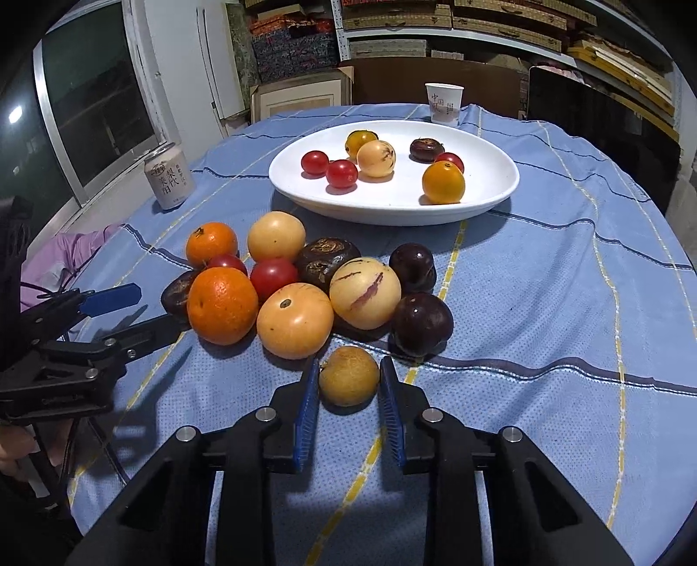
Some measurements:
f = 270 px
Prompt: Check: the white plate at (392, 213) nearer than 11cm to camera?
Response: No.

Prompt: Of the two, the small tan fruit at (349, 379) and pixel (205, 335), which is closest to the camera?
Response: The small tan fruit at (349, 379).

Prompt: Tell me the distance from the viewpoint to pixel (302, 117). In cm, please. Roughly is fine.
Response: 54cm.

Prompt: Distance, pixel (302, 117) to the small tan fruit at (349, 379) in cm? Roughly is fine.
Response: 65cm.

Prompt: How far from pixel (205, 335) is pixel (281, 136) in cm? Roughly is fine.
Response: 46cm.

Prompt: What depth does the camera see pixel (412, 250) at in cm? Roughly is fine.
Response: 15cm.

